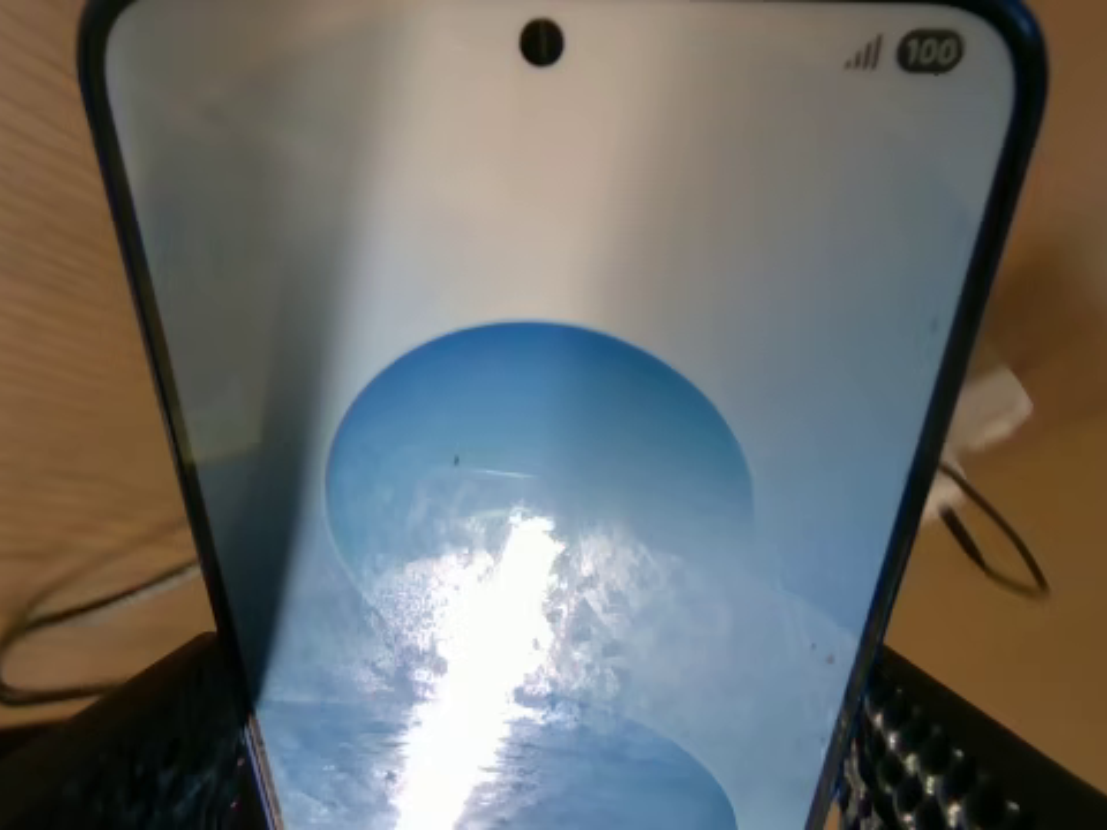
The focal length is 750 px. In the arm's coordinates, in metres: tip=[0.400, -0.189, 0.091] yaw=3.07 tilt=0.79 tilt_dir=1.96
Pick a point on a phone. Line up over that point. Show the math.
Phone: at (559, 245)
Spot straight below the gripper: (541, 680)
Offset right in the image ≈ 0.015 m
Offset up in the image ≈ 0.047 m
Image right, in the arm's axes = (cos(yaw), sin(yaw)) = (cos(3.07), sin(3.07)) = (-0.997, 0.072)
Image up, in the arm's axes = (-sin(yaw), cos(yaw)) = (-0.072, -0.997)
Move = offset right * image right + offset up * image up = 0.015 * (-0.997, 0.072) + 0.047 * (-0.072, -0.997) = (-0.018, -0.046) m
Goal = tip + move = (0.400, -0.189) + (-0.018, -0.046) = (0.382, -0.235) m
Distance to move = sqrt((-0.018)^2 + (-0.046)^2) = 0.049 m
Already lined up (within 0.02 m)? 0.049 >= 0.02, so no
